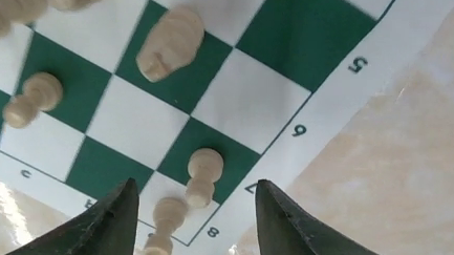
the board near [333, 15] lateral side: right
